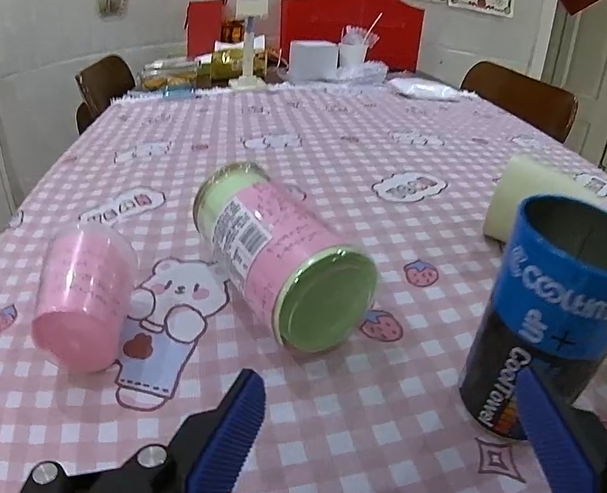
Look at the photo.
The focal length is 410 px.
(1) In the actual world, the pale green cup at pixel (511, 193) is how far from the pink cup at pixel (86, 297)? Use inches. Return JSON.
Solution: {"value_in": 11.8}
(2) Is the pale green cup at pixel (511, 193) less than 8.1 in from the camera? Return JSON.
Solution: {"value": false}
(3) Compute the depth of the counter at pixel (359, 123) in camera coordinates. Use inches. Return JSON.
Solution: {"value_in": 23.9}
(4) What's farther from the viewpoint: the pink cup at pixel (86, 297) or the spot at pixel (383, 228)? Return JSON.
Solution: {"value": "spot at pixel (383, 228)"}
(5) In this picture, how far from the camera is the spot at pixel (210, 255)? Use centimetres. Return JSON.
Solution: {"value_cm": 31.1}
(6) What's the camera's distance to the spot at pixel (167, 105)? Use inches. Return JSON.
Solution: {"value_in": 27.3}
